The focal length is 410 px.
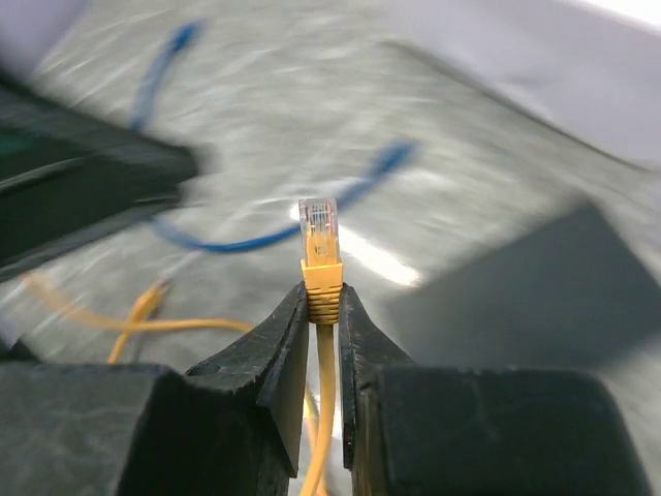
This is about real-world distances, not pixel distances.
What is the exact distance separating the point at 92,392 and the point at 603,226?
32.1 centimetres

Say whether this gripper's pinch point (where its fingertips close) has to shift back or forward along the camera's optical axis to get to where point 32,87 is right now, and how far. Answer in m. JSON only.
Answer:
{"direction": "forward", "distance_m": 0.025}

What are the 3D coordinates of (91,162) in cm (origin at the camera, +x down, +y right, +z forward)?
(-2.7, -8.1, 13.2)

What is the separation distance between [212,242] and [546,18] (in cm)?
28.0

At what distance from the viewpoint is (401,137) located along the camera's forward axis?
1.094 feet

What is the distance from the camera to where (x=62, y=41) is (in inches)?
18.34

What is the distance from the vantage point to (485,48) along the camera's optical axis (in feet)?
0.878

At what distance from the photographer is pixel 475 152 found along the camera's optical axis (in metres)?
0.316

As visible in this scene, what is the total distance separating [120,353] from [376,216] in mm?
241

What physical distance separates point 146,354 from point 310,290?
0.257 metres

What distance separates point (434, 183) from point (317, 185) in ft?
0.310

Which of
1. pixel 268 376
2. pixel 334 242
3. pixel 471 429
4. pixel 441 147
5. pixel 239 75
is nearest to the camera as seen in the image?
pixel 471 429

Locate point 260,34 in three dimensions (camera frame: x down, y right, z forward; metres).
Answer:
(-0.209, -0.076, 0.399)

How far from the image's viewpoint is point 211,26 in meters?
0.417

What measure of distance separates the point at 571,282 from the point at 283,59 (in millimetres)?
312

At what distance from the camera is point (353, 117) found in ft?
1.145

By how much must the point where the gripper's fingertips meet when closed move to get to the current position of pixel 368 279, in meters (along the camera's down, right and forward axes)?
(0.007, 0.028, 0.158)

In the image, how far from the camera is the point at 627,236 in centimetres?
27.4

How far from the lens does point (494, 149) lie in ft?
1.027

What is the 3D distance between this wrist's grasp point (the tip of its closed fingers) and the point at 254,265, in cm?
19.3

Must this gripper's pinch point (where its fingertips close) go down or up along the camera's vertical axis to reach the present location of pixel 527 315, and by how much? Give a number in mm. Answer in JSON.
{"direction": "down", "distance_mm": 29}

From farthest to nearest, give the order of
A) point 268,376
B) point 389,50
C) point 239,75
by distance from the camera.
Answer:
point 239,75 → point 389,50 → point 268,376

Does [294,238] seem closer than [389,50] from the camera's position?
Yes

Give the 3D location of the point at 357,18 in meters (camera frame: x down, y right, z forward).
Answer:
(-0.213, 0.018, 0.377)

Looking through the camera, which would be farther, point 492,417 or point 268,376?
point 268,376

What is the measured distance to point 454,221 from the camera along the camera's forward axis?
30.4 centimetres

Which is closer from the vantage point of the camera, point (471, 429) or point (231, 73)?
point (471, 429)
